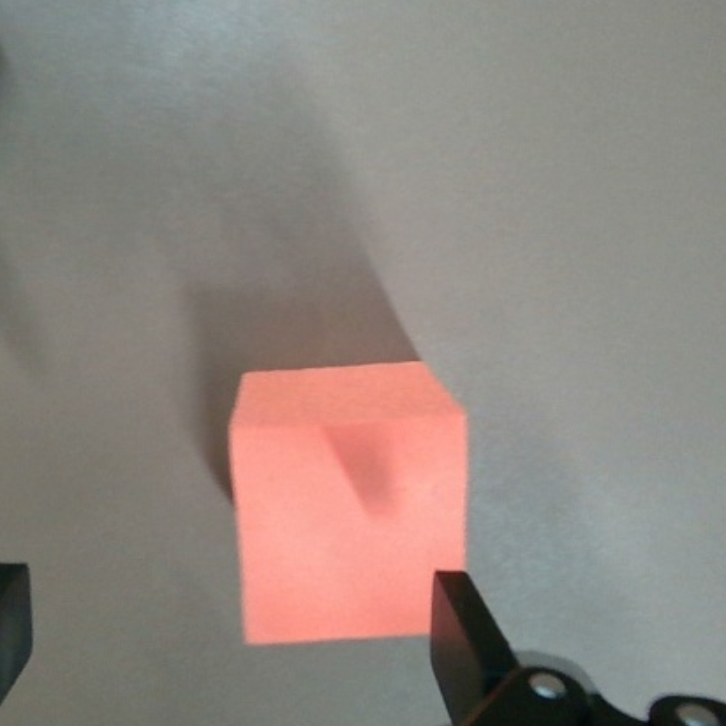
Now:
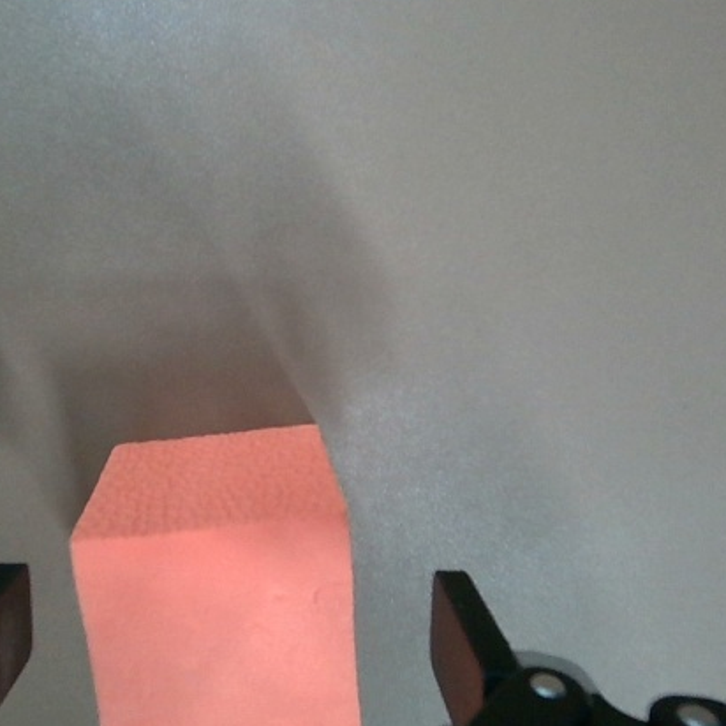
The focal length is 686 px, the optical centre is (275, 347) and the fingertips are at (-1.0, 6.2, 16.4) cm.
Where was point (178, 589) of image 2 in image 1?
[317, 476]
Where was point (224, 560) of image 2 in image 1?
[357, 452]
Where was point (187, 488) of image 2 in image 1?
[319, 399]
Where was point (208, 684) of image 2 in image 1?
[339, 562]
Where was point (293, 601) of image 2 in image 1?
[414, 493]
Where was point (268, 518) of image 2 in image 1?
[395, 419]
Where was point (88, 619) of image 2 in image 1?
[240, 498]
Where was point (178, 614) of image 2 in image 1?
[316, 497]
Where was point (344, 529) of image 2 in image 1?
[460, 431]
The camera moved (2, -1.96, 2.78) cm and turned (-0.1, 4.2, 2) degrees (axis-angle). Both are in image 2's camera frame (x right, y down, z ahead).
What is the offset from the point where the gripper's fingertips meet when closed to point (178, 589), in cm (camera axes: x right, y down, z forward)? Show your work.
Match in image 1: (317, 476)
Lens distortion: small
Without the rotation = (317, 476) rotated by (0.1, -4.2, -2) degrees = (271, 474)
Parallax in y = 474 - 589 = -115 px
Pixels from centre = 474 - 347 = 127 px
Depth = (focal length * move down - pixels from centre * move ahead) / parallax = (686 * (-1.96) - 127 * 2.78) / (-115) = (-1344.56 - 353.06) / (-115) = -1697.62 / (-115) = 14.8 cm
Right of the camera = (x - centre x) * depth / focal length = (178 - 275) * 14.8 / 686 = -2.1 cm
Down from the camera = (y - centre y) * depth / focal length = (589 - 347) * 14.8 / 686 = 5.2 cm
Offset = (right, down, depth) - fingertips = (-2.1, 5.2, 14.8) - (-1.0, 6.2, 16.4) = (-1.1, -1.0, -1.6) cm
Between the fingers? maybe
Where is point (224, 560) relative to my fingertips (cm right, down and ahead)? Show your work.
Match in image 1: (357, 452)
Lens distortion: small
Without the rotation = (357, 452) rotated by (0.1, -4.2, -2) degrees = (310, 448)
Parallax in y = 448 - 560 = -112 px
Pixels from centre = 448 - 347 = 101 px
Depth = (focal length * move down - pixels from centre * move ahead) / parallax = (686 * (-1.96) - 101 * 2.78) / (-112) = (-1344.56 - 280.78) / (-112) = -1625.34 / (-112) = 14.5 cm
Right of the camera = (x - centre x) * depth / focal length = (224 - 275) * 14.5 / 686 = -1.1 cm
Down from the camera = (y - centre y) * depth / focal length = (560 - 347) * 14.5 / 686 = 4.5 cm
Offset = (right, down, depth) - fingertips = (-1.1, 4.5, 14.5) - (-1.0, 6.2, 16.4) = (-0.1, -1.7, -1.9) cm
Between the fingers? no
